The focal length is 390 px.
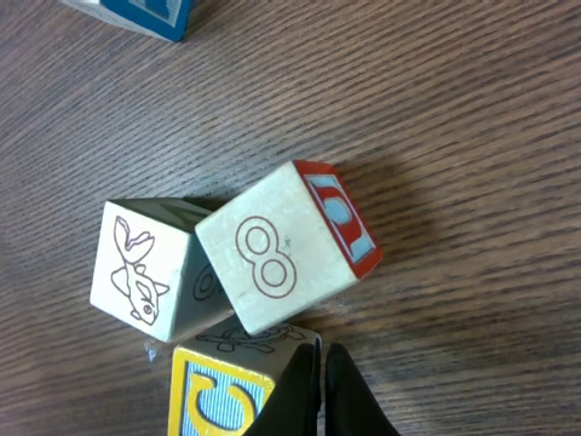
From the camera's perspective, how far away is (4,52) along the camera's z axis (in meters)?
0.166

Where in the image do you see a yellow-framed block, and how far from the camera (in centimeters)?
(219, 400), 9.6 centimeters

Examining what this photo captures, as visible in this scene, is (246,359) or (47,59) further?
(47,59)

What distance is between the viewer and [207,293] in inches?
4.36

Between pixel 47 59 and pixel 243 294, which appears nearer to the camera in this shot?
pixel 243 294

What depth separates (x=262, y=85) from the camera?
0.387 ft

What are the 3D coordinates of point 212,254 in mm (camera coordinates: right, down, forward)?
(-18, 9, 93)

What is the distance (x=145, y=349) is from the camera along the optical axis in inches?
5.75

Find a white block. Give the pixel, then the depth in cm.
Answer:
(265, 253), 8.7 cm

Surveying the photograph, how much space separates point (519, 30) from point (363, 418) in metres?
0.091

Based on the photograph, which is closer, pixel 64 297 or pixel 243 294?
pixel 243 294

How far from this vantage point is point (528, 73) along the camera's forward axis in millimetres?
88

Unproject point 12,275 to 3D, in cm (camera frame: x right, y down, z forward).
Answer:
(-11.7, 2.4, 17.5)

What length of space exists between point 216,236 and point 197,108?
0.055m

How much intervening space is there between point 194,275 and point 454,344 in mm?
70

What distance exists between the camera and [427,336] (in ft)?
0.338

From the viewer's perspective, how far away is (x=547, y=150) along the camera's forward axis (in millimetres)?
88

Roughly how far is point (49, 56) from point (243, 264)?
0.415 ft

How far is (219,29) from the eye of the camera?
0.123 m
